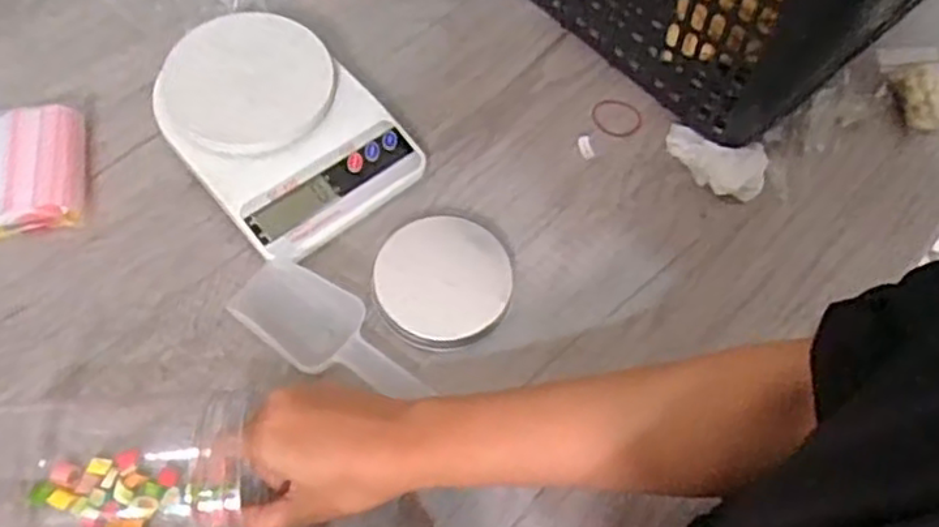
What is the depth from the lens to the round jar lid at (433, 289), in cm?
50.1
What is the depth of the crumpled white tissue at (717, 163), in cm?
55.9
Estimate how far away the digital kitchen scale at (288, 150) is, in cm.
53.6
